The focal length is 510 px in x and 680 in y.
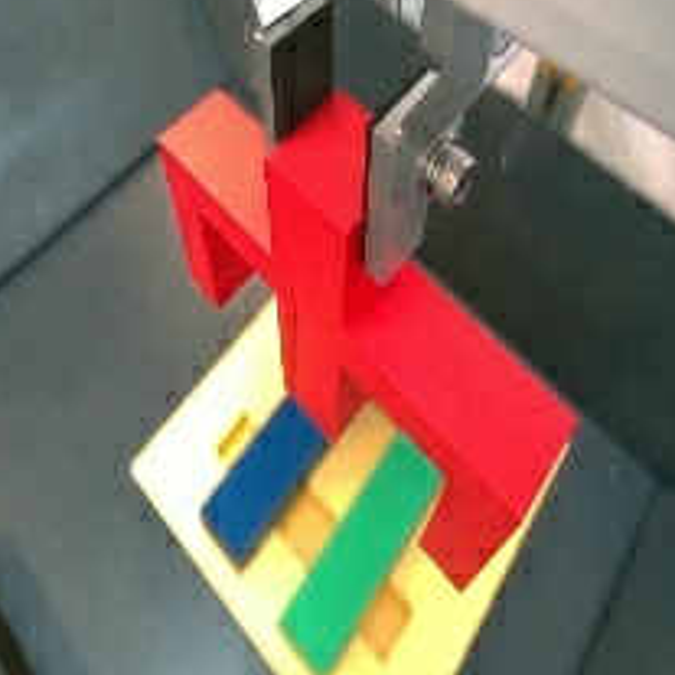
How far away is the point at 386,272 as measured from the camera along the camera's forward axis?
14.3 cm

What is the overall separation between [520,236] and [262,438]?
0.798 ft

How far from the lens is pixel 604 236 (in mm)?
369

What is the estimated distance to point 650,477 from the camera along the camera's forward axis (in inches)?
17.27

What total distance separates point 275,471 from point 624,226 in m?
0.27

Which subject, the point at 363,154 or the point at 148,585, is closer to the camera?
the point at 363,154

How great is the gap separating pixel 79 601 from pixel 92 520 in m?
0.04

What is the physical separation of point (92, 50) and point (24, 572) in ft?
1.24

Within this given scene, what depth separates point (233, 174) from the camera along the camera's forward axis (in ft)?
0.60

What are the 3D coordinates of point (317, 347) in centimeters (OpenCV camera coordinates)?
(-0.7, 0.2, 18.0)

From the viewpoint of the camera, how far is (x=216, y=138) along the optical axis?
19.1cm

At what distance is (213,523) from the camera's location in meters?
0.32

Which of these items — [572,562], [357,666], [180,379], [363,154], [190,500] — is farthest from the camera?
[180,379]

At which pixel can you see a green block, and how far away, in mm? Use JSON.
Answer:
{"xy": [360, 536], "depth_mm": 327}

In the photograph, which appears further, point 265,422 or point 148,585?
point 148,585

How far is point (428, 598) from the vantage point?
0.34 metres

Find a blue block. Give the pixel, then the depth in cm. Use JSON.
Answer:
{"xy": [265, 471], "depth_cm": 33.9}

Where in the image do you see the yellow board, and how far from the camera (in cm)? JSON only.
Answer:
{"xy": [194, 474], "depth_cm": 36.1}

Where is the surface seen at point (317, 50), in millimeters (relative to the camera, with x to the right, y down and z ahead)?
(-6, -60, 139)

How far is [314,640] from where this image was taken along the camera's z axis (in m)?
0.30
